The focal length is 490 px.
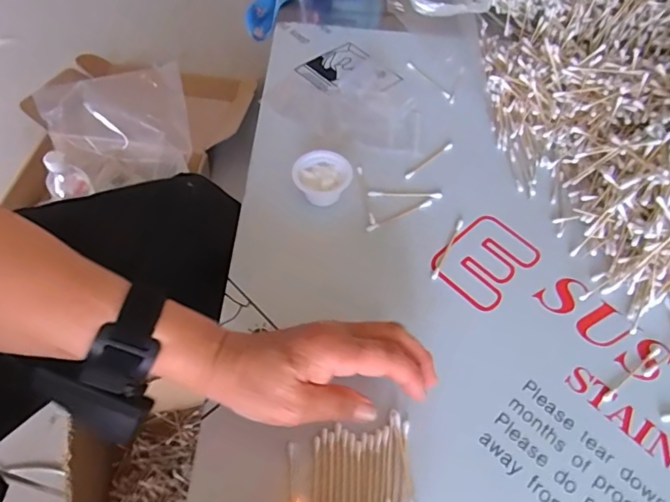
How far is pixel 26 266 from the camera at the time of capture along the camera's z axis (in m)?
0.28

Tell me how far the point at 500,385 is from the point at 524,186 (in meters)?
0.21

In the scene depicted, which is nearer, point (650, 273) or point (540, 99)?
point (650, 273)

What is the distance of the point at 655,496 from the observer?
1.097ft

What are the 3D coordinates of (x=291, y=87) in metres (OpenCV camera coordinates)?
(-0.049, -0.187, 0.570)

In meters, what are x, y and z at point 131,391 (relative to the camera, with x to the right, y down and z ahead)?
(-0.127, 0.088, 0.319)

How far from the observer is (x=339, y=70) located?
58.4cm

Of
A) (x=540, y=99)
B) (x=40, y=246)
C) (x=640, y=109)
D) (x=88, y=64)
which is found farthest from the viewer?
(x=88, y=64)

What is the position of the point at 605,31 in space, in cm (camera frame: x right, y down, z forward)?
(32.7, -26.5, 57.6)

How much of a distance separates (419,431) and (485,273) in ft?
0.51

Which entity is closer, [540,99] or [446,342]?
[446,342]

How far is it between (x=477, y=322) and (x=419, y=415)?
3.77 inches

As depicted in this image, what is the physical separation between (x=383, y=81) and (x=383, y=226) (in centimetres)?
21.9

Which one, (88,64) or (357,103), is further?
(88,64)

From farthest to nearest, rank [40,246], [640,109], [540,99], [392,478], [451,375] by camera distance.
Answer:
[540,99]
[640,109]
[451,375]
[392,478]
[40,246]

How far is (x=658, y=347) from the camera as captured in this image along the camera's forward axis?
395mm

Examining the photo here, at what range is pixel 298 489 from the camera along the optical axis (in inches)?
13.22

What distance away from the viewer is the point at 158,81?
1.07 metres

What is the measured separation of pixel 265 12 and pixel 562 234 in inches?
20.08

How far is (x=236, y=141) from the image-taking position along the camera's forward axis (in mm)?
1247

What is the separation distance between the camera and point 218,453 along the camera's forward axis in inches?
13.71

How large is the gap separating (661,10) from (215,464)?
25.72 inches

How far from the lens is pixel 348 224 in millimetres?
459
